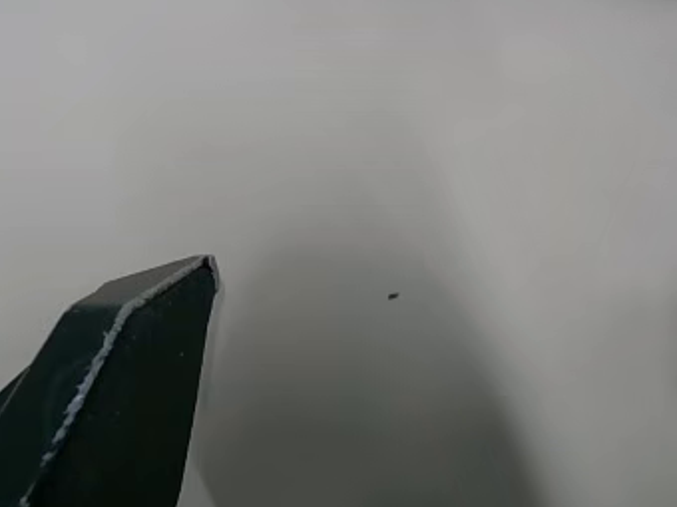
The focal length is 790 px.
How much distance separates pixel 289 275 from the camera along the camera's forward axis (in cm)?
12.4

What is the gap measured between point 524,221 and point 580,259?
0.01 m

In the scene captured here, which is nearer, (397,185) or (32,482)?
(32,482)

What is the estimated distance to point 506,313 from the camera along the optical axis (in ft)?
0.38

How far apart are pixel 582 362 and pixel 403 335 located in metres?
0.03

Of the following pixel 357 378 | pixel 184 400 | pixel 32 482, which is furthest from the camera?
pixel 357 378

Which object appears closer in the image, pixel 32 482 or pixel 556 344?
pixel 32 482

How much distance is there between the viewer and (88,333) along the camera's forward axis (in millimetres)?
74

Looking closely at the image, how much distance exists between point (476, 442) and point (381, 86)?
0.223ft

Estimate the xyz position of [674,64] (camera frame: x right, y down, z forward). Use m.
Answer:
(0.060, -0.034, 0.136)

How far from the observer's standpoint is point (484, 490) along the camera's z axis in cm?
10.3

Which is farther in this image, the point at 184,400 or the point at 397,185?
the point at 397,185

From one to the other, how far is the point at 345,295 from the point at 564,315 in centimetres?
3.3

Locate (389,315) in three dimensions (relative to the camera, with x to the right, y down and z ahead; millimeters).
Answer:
(8, 9, 118)

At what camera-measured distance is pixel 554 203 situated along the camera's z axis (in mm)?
124

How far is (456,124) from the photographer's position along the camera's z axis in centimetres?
13.6

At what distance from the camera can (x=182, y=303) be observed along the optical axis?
90 millimetres

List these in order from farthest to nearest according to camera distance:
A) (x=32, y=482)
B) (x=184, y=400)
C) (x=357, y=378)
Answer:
(x=357, y=378)
(x=184, y=400)
(x=32, y=482)

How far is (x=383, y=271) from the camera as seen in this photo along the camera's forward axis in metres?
0.12

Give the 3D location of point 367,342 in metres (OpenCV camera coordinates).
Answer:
(0.004, 0.013, 0.116)

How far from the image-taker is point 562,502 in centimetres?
10.0

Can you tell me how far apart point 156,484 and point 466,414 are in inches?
1.80
